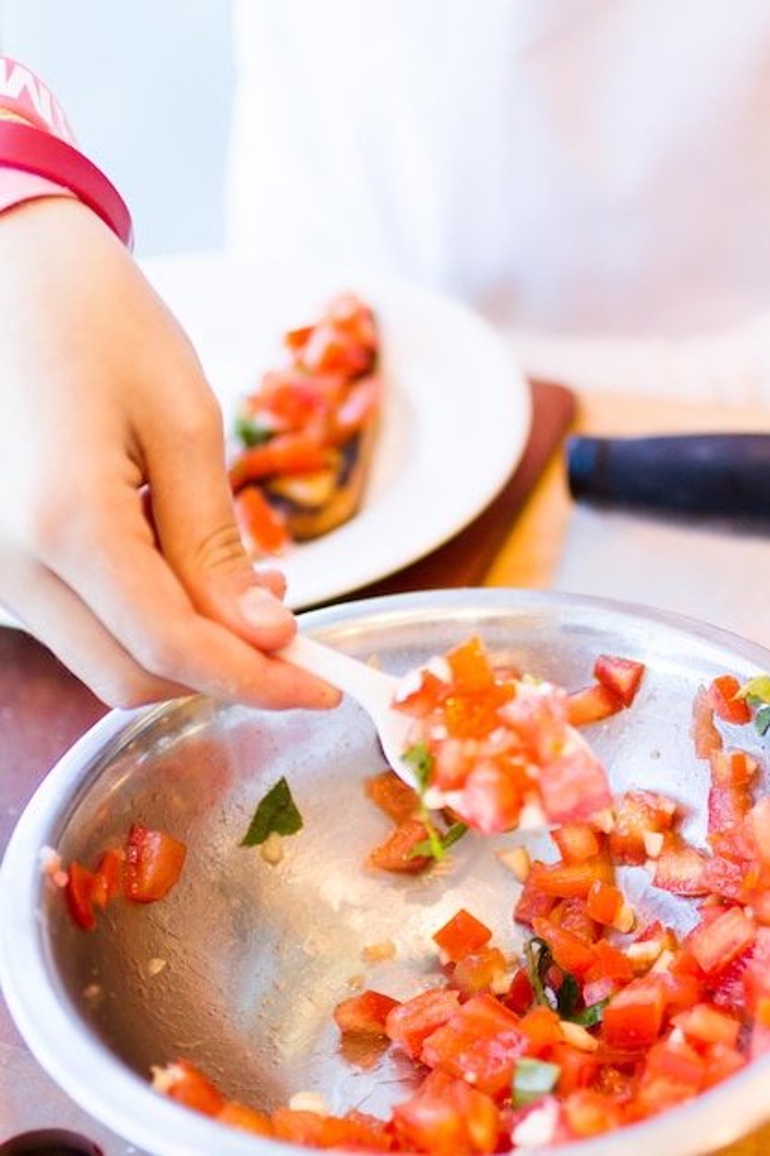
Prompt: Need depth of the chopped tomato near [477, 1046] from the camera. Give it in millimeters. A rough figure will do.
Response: Its depth is about 567 mm.

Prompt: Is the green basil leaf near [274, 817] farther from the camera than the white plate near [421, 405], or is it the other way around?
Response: The white plate is further.

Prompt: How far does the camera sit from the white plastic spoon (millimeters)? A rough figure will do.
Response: Roughly 591 mm.

